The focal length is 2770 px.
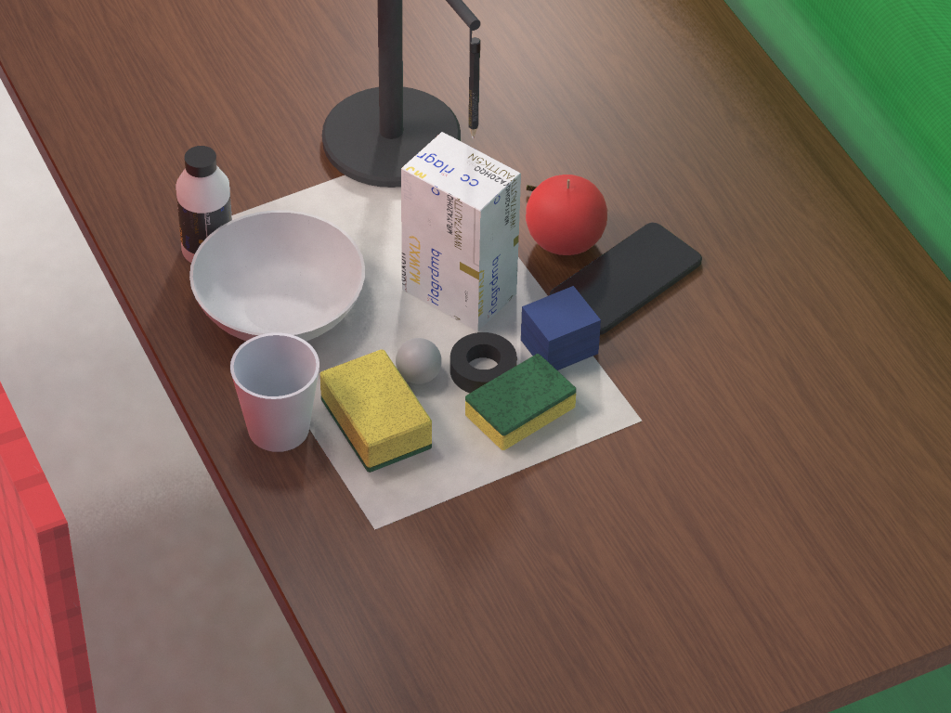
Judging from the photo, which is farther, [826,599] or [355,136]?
[355,136]

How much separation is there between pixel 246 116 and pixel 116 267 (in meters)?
0.243

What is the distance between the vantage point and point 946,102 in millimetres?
2656

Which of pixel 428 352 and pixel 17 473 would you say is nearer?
pixel 17 473

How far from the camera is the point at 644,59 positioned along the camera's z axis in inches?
113.52

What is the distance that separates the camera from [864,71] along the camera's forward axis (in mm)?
2793

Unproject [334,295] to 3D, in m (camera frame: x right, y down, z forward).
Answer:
(-0.134, -0.058, 2.635)

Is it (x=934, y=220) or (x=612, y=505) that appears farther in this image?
(x=934, y=220)

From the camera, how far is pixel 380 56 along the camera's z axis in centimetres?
270.1

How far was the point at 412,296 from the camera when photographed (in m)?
2.651

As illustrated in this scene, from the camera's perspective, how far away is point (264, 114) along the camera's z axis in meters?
2.819

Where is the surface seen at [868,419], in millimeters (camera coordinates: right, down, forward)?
(363, 58, 2556)

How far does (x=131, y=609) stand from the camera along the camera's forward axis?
355.1 centimetres

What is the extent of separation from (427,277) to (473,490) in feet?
0.774

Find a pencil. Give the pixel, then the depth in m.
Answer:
(474, 84), 2.541 m

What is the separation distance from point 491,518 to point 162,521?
125.4 centimetres

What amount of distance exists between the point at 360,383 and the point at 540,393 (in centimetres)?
16.4

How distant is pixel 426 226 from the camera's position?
2568 mm
